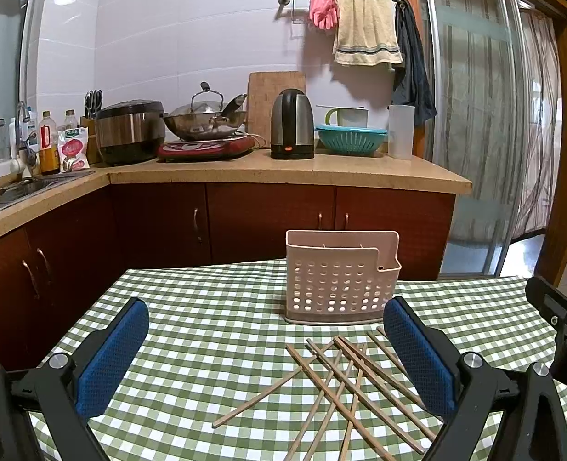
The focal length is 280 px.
Operator: Looking at this photo, what's the depth of the spot at pixel (x=221, y=337)?
Robot: Roughly 0.419m
Operator: Say which is nearer to the lens: the spot at pixel (x=150, y=429) or the spot at pixel (x=245, y=27).
Robot: The spot at pixel (x=150, y=429)
Operator: How far off is the spot at pixel (x=133, y=15) from whoever took this picture?
Robot: Roughly 1.033m
Operator: Guess how far the spot at pixel (x=107, y=86) is from the lens.
Robot: Roughly 1.192m
Operator: From this vantage point, how far off is the spot at pixel (x=382, y=116)?
Robot: Roughly 1.159m
